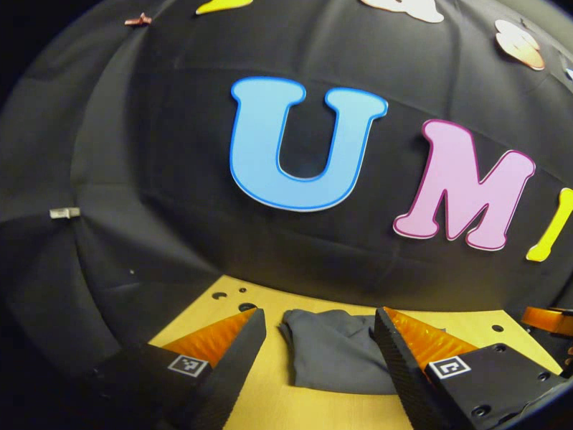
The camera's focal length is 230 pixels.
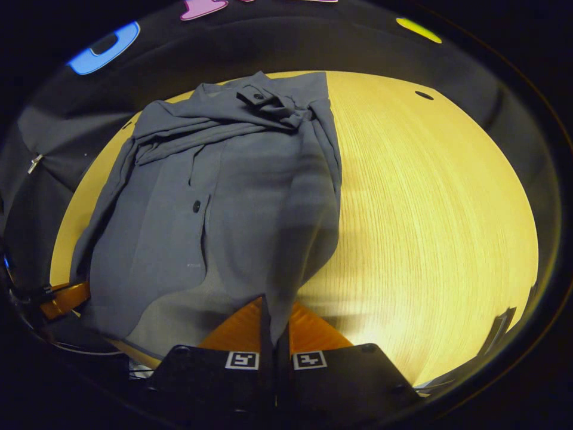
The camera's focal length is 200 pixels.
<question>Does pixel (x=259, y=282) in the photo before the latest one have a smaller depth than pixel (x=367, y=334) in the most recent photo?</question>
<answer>no</answer>
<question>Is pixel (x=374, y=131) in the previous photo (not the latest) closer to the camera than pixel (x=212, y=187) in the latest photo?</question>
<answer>no</answer>
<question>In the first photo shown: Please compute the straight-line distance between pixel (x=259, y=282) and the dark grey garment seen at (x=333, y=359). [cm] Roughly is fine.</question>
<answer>about 37cm</answer>
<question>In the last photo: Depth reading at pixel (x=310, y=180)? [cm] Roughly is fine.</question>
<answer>about 19cm</answer>
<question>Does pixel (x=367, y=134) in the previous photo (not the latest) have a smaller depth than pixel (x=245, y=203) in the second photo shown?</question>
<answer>no</answer>
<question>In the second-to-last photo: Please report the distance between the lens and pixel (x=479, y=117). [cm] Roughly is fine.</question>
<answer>about 34cm</answer>
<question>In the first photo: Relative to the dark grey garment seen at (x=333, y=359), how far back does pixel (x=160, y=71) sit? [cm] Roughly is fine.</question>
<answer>about 8cm</answer>
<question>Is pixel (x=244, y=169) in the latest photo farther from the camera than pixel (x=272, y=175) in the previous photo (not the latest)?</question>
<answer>no</answer>
